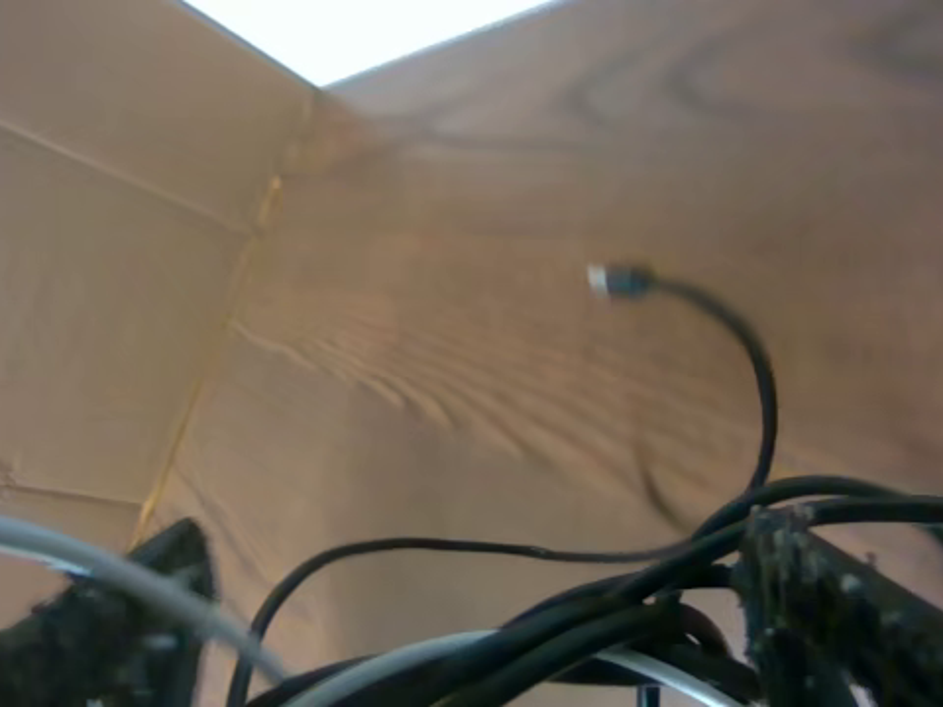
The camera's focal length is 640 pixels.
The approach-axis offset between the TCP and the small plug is 11.3 inches.
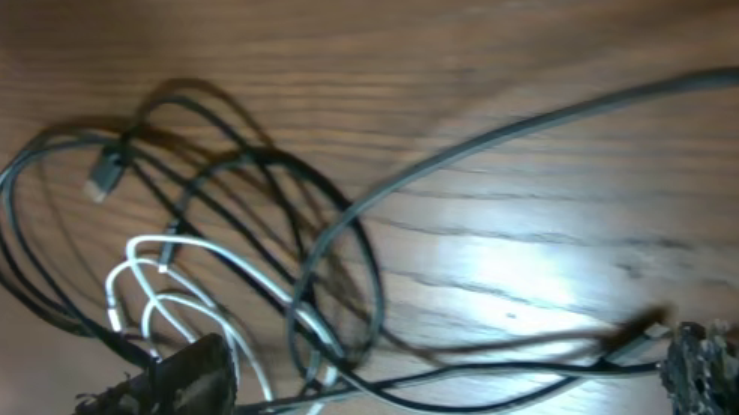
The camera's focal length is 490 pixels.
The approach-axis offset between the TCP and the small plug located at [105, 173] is 7.1 inches.
